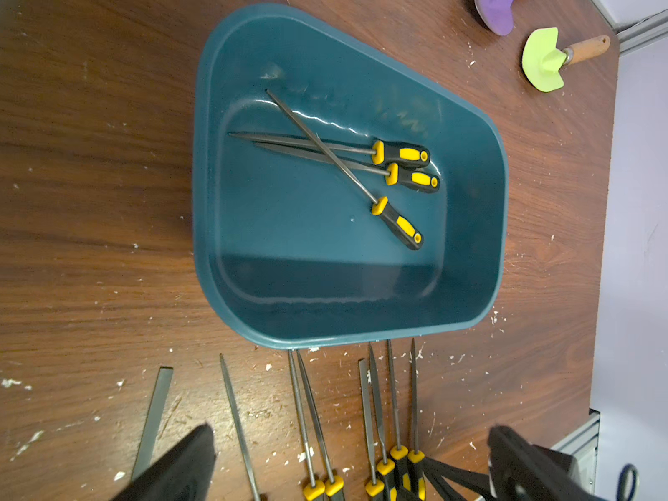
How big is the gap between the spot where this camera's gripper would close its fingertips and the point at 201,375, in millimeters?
141

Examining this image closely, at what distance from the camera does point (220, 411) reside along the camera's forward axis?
0.20 m

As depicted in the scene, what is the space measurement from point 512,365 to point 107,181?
0.49 m

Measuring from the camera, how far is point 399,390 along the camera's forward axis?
0.28 meters

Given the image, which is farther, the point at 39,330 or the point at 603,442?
the point at 603,442

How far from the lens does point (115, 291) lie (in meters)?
0.17

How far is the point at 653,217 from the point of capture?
51.2 cm

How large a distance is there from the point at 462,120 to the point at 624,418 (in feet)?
2.26

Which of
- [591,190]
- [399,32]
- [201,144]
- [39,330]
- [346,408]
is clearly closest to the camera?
[201,144]

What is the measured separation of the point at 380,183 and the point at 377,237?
0.155 ft

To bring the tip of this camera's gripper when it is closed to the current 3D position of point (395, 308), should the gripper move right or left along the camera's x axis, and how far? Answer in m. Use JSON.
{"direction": "right", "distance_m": 0.052}

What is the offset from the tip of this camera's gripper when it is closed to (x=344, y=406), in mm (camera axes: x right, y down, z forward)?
(5, 77, 157)

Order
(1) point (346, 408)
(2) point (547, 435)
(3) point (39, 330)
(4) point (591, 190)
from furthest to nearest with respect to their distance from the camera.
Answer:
(4) point (591, 190)
(2) point (547, 435)
(1) point (346, 408)
(3) point (39, 330)

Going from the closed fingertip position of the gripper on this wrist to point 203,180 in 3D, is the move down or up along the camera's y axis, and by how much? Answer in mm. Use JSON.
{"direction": "up", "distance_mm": 86}

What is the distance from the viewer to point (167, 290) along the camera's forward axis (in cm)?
18.4

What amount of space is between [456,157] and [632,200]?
0.53 metres

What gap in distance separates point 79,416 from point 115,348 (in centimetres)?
3.9

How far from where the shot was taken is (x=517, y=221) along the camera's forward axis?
0.39 m

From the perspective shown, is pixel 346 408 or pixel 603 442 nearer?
pixel 346 408

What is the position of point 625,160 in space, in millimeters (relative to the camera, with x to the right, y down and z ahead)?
(588, -170, 550)

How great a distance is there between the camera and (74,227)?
16.4cm

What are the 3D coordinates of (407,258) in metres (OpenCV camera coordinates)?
(0.075, 0.009, 0.281)

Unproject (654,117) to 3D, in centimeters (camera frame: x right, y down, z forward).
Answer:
(61.2, -23.8, 52.5)

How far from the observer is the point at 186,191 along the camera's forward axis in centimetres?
19.0

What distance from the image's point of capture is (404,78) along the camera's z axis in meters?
0.20

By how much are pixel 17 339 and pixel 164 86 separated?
154 millimetres

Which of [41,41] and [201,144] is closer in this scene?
[201,144]
